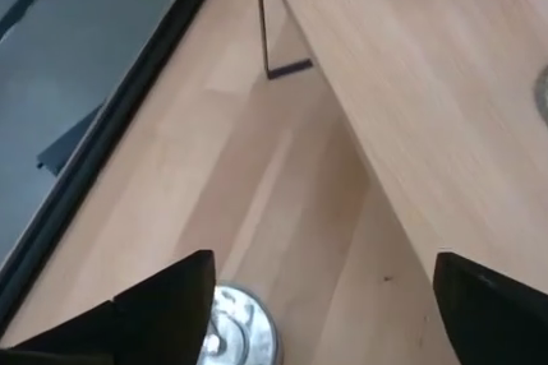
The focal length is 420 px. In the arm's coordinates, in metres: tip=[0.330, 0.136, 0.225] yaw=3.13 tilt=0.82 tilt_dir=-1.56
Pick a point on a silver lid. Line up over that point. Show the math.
Silver lid: at (226, 349)
Where the gripper would land: (307, 359)
Error right in the picture ≈ -0.050 m
Error up in the picture ≈ -0.002 m
Picture right, in the arm's axes = (cos(yaw), sin(yaw)) = (cos(3.13), sin(3.13)) = (-1.000, 0.012)
Picture up, in the arm's axes = (-sin(yaw), cos(yaw)) = (-0.012, -1.000)
Move = error right × picture right + error up × picture up = -0.050 × (-1.000, 0.012) + (-0.002) × (-0.012, -1.000) = (0.050, 0.001) m
Target = tip + move = (0.330, 0.136) + (0.050, 0.001) = (0.380, 0.137) m
Distance to move = √(0.050² + 0.001²) = 0.050 m
Lined up before the move (within 0.02 m)? 0.050 ≥ 0.02, so no
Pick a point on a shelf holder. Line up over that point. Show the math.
Shelf holder: at (289, 69)
Where the gripper would land: (307, 359)
Error right in the picture ≈ -0.012 m
Error up in the picture ≈ 0.283 m
Picture right, in the arm's axes = (cos(yaw), sin(yaw)) = (cos(3.13), sin(3.13)) = (-1.000, 0.012)
Picture up, in the arm's axes = (-sin(yaw), cos(yaw)) = (-0.012, -1.000)
Move = error right × picture right + error up × picture up = -0.012 × (-1.000, 0.012) + 0.283 × (-0.012, -1.000) = (0.009, -0.283) m
Target = tip + move = (0.330, 0.136) + (0.009, -0.283) = (0.339, -0.147) m
Distance to move = √(0.009² + (-0.283)²) = 0.283 m
Lined up before the move (within 0.02 m)? 0.283 ≥ 0.02, so no
